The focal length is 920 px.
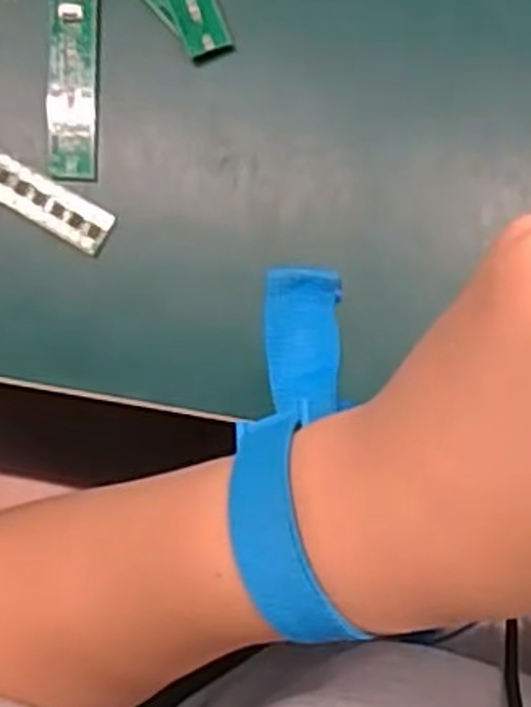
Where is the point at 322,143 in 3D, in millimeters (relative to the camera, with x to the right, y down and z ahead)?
(24, -80, 371)

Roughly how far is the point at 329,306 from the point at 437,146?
0.491 feet

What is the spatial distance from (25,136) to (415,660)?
24.7cm

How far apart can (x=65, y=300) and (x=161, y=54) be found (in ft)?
0.329

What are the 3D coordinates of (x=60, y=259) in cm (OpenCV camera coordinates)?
(-7.6, -3.4, 37.4)

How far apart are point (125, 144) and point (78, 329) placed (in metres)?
0.073

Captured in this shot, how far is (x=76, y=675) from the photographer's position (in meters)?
0.252

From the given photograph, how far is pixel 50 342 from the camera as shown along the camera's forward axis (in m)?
0.374

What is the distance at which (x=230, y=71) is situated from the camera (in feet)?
1.233

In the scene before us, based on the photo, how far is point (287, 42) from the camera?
14.79 inches

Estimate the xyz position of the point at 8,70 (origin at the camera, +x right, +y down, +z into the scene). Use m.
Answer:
(-0.094, -0.105, 0.384)

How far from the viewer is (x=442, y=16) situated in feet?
1.219

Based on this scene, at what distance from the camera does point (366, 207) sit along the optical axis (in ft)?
1.205

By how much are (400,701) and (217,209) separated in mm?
197

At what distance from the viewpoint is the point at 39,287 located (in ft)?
1.227

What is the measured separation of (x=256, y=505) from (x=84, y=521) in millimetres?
56

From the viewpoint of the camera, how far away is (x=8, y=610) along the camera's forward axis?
0.251 metres

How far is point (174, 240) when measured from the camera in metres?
0.372
